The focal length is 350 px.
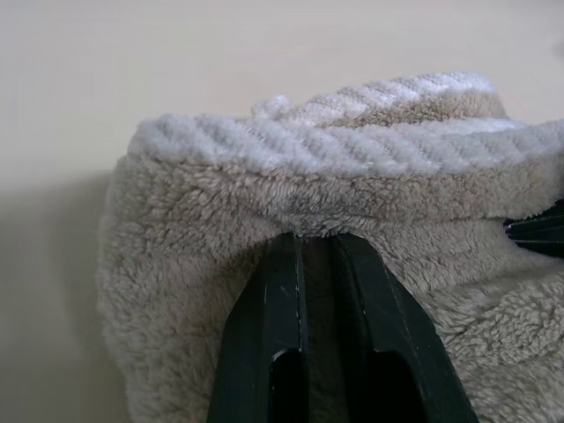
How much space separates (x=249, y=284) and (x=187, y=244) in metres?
0.021

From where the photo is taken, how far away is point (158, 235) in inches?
3.09

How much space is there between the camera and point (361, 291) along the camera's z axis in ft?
0.217

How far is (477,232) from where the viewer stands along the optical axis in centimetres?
10.4

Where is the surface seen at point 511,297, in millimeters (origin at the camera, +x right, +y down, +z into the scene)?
(59, 22, 89)

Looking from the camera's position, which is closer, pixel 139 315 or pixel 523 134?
pixel 139 315

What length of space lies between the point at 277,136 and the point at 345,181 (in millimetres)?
20

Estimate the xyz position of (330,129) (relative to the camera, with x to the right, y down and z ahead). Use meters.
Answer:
(0.012, -0.022, 0.090)

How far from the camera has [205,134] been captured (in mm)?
79

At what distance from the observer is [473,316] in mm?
83

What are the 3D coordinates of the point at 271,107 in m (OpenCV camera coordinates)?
(-0.003, -0.035, 0.117)

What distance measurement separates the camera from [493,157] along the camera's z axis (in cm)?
9.6

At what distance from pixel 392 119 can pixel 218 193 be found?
0.065 meters

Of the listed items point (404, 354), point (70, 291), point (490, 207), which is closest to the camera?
point (404, 354)

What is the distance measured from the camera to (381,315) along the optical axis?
0.204 feet

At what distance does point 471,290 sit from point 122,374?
0.085 m

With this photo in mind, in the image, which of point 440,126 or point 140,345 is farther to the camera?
point 440,126

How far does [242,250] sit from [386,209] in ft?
0.127

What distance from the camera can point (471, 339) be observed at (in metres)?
0.078

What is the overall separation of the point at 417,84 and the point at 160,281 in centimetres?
10.2

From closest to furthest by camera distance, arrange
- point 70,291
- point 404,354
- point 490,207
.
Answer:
point 404,354
point 70,291
point 490,207

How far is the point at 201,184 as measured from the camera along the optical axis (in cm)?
7.5

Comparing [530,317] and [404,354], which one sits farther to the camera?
[530,317]
